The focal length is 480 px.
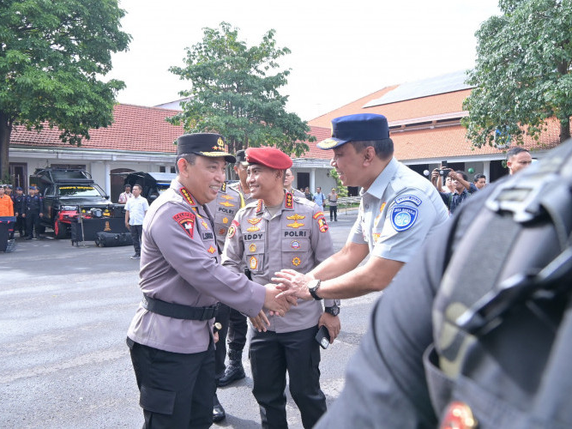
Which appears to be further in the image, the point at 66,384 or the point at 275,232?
the point at 66,384

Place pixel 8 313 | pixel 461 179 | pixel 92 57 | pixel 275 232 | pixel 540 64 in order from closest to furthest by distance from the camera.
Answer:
pixel 275 232 < pixel 8 313 < pixel 461 179 < pixel 540 64 < pixel 92 57

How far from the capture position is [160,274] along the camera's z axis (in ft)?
8.51

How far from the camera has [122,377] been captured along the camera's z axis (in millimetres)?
4288

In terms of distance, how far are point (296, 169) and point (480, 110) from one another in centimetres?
1585

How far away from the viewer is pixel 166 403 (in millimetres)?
2459

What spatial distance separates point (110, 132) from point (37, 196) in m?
10.7

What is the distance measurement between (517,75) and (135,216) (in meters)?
13.9

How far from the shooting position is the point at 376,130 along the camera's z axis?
99.9 inches

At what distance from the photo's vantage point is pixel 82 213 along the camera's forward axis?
14742 mm

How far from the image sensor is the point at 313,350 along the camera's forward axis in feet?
10.2

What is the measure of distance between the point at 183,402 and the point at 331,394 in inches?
68.2

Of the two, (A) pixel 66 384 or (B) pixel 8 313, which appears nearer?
(A) pixel 66 384

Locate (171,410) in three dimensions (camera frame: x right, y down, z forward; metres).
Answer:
(-0.58, 1.00, 2.46)

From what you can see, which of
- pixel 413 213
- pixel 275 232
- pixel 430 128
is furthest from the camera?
pixel 430 128

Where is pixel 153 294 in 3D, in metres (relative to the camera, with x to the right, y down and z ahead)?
(-0.71, 0.43, 2.56)

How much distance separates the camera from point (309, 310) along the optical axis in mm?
3148

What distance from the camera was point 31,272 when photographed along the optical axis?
9.65m

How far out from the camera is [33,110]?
1730cm

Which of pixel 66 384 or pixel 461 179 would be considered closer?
pixel 66 384

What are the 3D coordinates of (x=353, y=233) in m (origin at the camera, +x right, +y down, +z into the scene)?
(0.42, 0.12, 2.96)

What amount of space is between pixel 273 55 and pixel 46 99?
32.4ft

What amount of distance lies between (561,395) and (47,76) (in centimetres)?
1927
